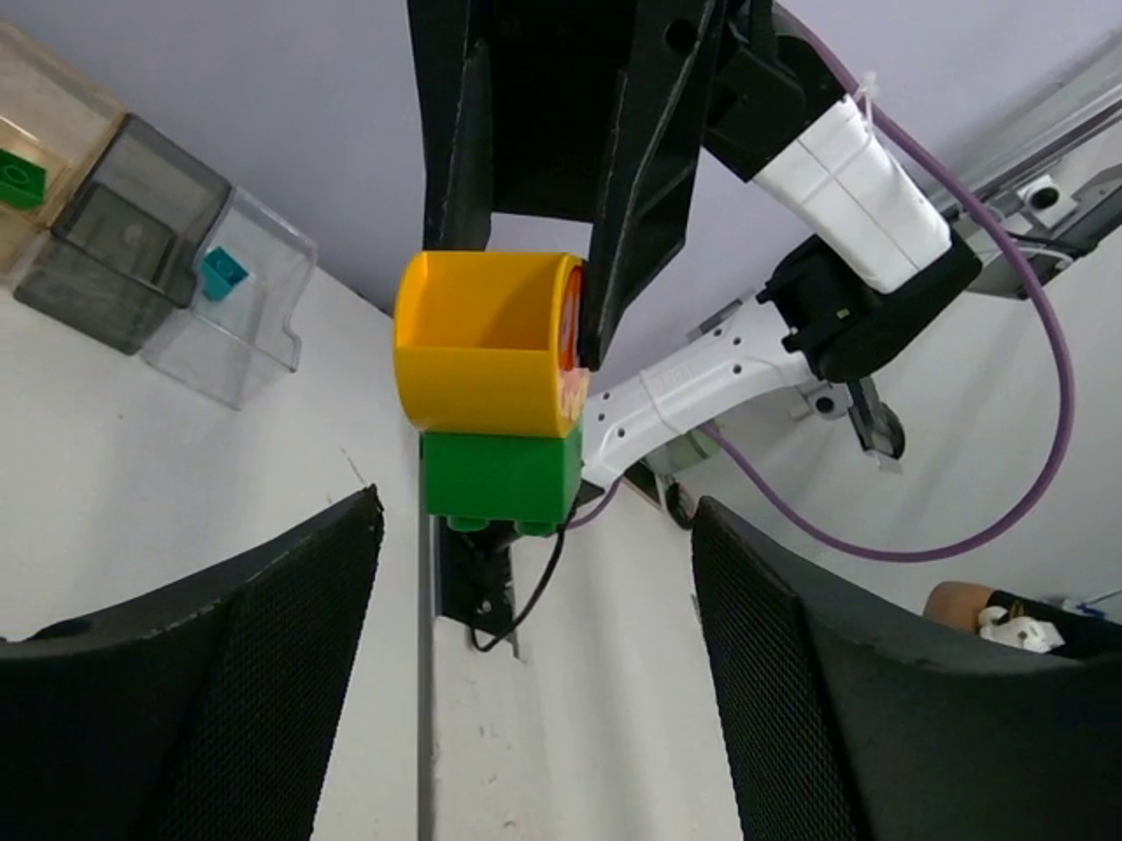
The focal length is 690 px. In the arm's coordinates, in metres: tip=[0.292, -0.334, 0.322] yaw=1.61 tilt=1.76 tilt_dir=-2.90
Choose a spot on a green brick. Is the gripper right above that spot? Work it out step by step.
Green brick: at (504, 477)
Going straight down, the gripper lands at: (531, 506)
Gap right in the image: about -0.010 m
Gap up in the image: about 0.000 m
Image right, in the arm's axes = (cos(yaw), sin(yaw)) = (cos(1.61), sin(1.61)) = (-0.039, 0.999)
Image up, in the arm's axes = (-sin(yaw), cos(yaw)) = (-0.999, -0.039)
Move = gap right * image right + gap up * image up = -0.010 * (-0.039, 0.999) + 0.000 * (-0.999, -0.039) = (0.000, -0.010) m
Target = tip + move = (0.292, -0.334) + (0.000, -0.010) = (0.292, -0.344) m
Length of the move = sqrt(0.000^2 + (-0.010)^2) = 0.010 m
Lined up (within 0.02 m)? 0.010 < 0.02, so yes
